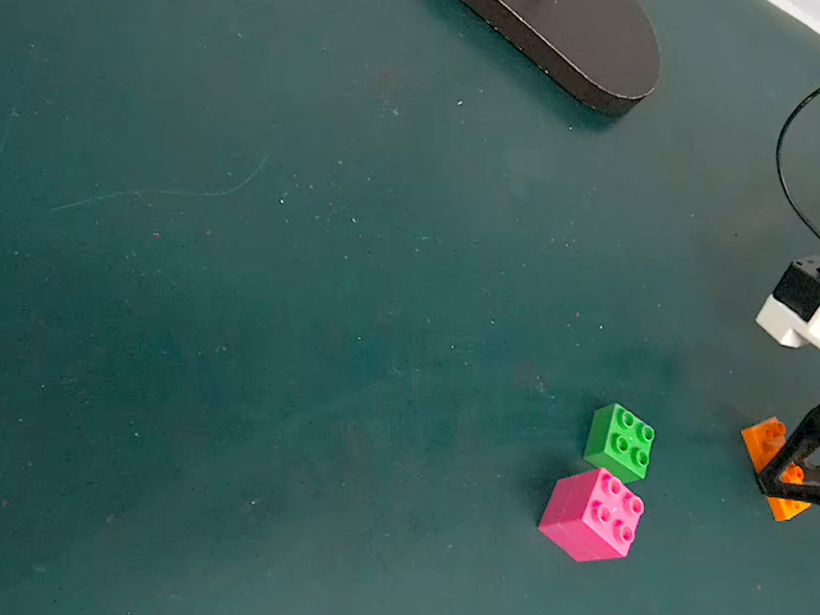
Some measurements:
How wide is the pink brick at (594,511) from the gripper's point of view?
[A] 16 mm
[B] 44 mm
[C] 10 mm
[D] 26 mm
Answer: B
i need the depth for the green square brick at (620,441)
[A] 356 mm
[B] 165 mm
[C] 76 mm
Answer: A
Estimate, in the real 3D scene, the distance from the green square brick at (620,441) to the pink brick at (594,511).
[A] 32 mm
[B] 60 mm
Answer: B
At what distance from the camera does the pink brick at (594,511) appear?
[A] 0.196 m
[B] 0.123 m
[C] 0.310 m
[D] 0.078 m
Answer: C
